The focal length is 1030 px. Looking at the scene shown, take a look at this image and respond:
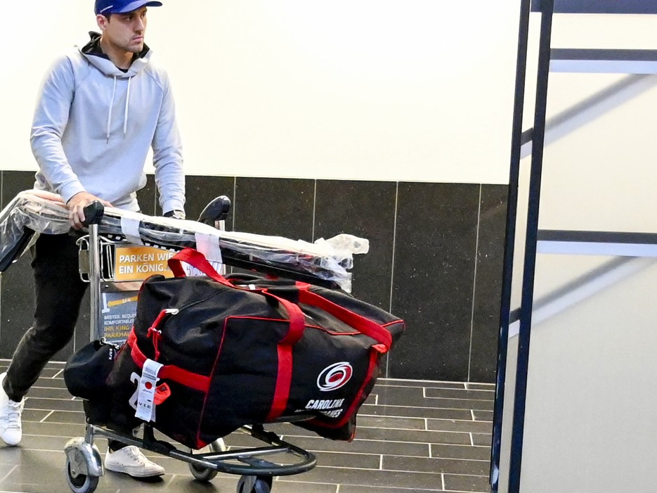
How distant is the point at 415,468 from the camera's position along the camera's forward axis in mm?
3753

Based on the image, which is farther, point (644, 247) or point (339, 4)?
point (339, 4)

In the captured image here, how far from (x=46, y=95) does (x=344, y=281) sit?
117cm

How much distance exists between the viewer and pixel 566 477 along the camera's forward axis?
3.24 m

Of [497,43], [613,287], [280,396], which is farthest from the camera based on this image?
[497,43]

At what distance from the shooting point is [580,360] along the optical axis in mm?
3199

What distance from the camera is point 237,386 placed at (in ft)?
8.76

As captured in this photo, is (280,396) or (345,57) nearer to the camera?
(280,396)

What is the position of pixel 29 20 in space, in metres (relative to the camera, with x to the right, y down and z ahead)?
(-1.50, -1.14, 5.21)

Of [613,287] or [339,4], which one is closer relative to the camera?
[613,287]

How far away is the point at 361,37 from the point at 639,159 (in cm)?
227

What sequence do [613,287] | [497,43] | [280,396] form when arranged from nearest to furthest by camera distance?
[280,396] → [613,287] → [497,43]

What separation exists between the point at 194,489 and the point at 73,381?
65cm

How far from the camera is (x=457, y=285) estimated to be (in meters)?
5.15

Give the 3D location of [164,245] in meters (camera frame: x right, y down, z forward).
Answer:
(-0.47, 0.00, 2.93)

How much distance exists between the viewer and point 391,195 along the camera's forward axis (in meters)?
5.13

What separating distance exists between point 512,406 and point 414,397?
1634mm

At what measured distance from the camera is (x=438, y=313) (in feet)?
17.0

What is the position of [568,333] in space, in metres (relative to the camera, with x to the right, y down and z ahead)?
(0.75, 0.27, 3.19)

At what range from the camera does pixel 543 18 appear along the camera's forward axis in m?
3.06

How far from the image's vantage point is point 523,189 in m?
3.15

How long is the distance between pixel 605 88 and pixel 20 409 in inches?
94.5

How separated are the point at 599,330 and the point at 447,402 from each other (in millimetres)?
1683
